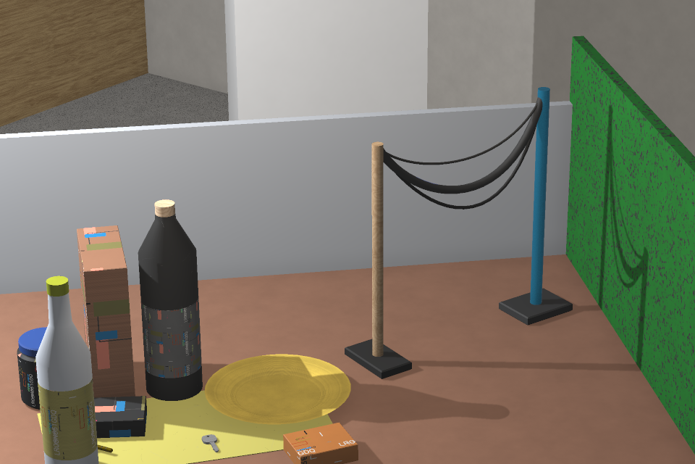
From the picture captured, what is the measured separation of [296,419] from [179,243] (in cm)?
31.5

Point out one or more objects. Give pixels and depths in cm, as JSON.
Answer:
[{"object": "box", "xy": [321, 446], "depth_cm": 254.2}]

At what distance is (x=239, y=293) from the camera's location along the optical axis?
3.077 m

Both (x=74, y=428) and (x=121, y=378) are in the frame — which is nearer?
(x=74, y=428)

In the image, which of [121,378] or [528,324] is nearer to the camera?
[121,378]

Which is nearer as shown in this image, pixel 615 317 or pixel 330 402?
pixel 330 402

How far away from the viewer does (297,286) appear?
3.105 meters

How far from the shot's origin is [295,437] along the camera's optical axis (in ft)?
8.418

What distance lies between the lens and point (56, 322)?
7.960 ft

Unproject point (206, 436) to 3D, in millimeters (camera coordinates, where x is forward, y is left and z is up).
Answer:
(2619, 209, -302)

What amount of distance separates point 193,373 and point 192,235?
0.428m

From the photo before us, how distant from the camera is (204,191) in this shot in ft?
10.058

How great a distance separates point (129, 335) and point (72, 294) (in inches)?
17.99

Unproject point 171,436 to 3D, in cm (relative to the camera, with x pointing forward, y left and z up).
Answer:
(262.5, 26.2, -30.4)

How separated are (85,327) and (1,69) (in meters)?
3.510

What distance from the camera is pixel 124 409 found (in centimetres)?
264.2

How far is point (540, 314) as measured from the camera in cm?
296.3

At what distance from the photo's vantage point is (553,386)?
2.759 m
